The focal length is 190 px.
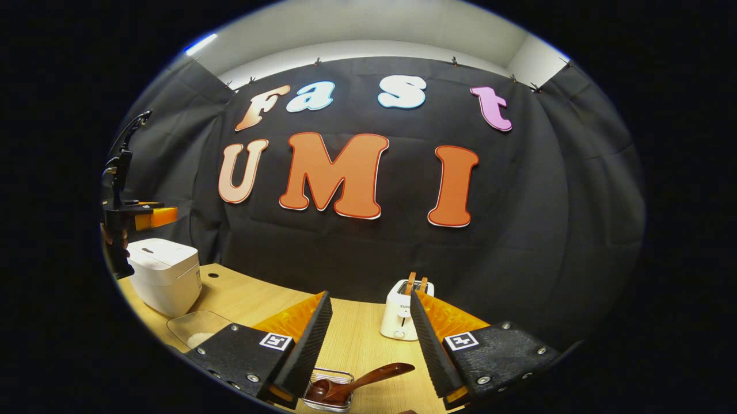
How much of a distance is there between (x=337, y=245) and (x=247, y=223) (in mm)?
398

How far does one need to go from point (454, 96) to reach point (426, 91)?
11.7 cm

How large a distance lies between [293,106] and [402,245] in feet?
2.539

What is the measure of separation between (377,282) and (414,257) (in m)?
0.164

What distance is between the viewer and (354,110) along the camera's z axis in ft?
1.943

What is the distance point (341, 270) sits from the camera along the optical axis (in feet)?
2.002

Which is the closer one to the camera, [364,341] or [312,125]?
[364,341]

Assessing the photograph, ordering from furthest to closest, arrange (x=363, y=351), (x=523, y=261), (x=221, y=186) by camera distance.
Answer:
(x=221, y=186), (x=523, y=261), (x=363, y=351)

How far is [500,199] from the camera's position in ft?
1.748

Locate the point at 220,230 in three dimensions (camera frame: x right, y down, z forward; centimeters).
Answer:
(-75.1, 10.6, 69.7)

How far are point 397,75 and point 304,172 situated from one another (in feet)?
2.046

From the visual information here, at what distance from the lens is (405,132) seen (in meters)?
0.569

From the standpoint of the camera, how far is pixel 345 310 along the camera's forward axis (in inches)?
21.48

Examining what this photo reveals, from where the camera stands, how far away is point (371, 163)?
1.876ft

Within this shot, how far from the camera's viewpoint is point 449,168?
552mm

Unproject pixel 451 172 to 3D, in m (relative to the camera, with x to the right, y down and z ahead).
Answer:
(0.262, -0.145, 0.551)

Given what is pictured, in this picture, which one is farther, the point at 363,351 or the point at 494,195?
the point at 494,195

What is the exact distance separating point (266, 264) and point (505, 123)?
119.2 centimetres

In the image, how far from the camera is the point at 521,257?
17.77 inches

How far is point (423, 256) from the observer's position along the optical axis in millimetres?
573

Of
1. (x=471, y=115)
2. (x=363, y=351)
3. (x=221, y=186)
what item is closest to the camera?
(x=363, y=351)

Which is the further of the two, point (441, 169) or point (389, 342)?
point (441, 169)

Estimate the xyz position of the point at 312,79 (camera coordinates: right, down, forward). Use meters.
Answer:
(-0.275, -0.718, 0.635)
